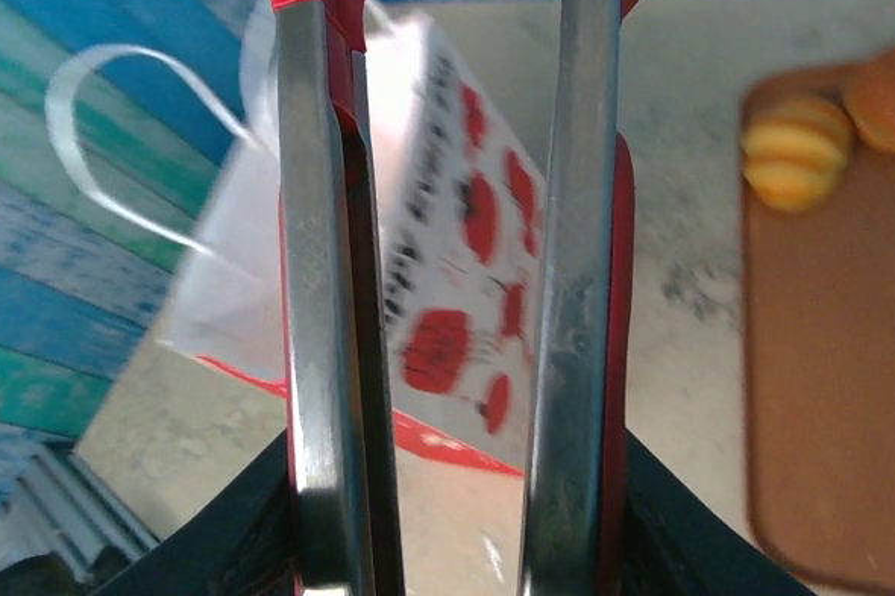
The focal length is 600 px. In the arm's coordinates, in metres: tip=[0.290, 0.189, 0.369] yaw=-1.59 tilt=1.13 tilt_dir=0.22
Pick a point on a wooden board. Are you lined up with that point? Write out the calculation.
Wooden board: pixel (836, 276)
Going straight down, the gripper lands at: (453, 431)
Offset right in the picture ≈ 0.121 m
Offset up in the picture ≈ 0.174 m
Picture right, in the arm's axes = (cos(yaw), sin(yaw)) = (cos(-1.59), sin(-1.59)) = (-0.019, -1.000)
Picture up, in the arm's axes = (-sin(yaw), cos(yaw)) = (1.000, -0.019)
Move = offset right × picture right + offset up × picture up = 0.121 × (-0.019, -1.000) + 0.174 × (1.000, -0.019) = (0.172, -0.124) m
Target = tip + move = (0.290, 0.189) + (0.172, -0.124) = (0.462, 0.065) m
Length of the move = √(0.172² + (-0.124)²) = 0.212 m
Lined up (within 0.02 m)? 0.212 ≥ 0.02, so no
